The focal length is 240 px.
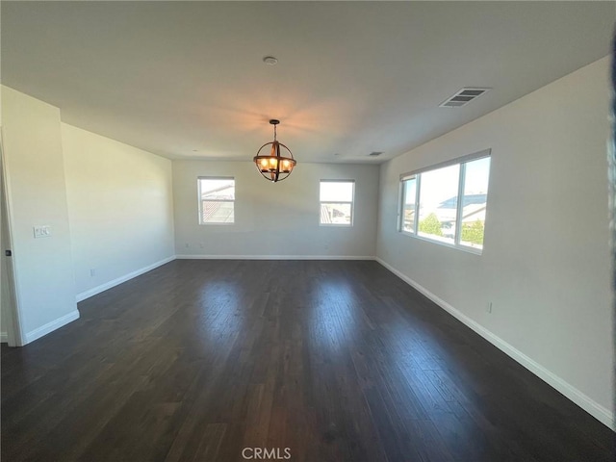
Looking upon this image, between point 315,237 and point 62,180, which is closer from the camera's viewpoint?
point 62,180

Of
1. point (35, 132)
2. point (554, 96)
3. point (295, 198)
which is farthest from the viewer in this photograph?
point (295, 198)

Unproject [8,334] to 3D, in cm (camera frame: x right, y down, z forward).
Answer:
(-307, 106, 249)

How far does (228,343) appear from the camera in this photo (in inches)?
103

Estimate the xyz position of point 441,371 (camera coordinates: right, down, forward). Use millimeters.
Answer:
(1215, 1276, 2213)

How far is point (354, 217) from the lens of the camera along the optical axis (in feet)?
21.4

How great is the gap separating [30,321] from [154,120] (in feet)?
8.70

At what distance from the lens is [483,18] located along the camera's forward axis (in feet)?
4.52

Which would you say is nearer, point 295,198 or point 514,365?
point 514,365

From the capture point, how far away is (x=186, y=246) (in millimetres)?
6395

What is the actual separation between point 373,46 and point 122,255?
5.15 meters

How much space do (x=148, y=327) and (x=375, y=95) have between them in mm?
3634

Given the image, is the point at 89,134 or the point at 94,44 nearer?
the point at 94,44

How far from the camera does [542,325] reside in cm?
214

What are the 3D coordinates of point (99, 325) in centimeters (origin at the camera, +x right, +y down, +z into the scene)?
(-254, 116, 296)

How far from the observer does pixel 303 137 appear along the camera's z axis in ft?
12.6

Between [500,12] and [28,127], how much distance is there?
163 inches

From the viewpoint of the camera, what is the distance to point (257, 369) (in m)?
2.22

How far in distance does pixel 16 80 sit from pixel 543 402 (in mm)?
5173

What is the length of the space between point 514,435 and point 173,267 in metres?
6.04

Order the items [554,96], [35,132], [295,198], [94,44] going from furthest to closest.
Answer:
[295,198] > [35,132] > [554,96] > [94,44]

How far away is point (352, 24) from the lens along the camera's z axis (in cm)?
144

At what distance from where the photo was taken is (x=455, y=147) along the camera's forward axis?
336 centimetres
